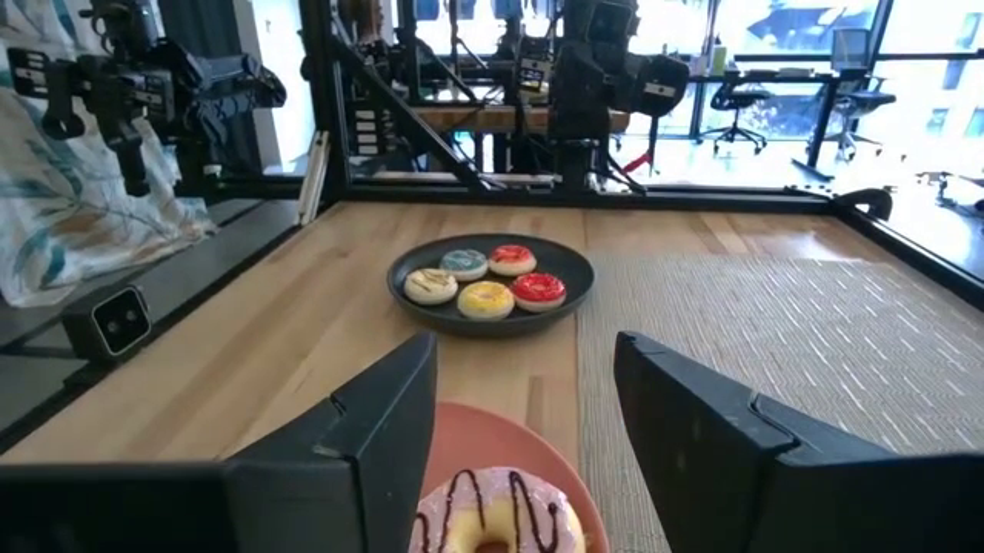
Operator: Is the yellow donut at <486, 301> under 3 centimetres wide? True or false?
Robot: False
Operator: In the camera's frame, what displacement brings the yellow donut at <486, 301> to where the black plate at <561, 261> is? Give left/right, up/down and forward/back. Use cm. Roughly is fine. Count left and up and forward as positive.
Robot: -8, +4, +8
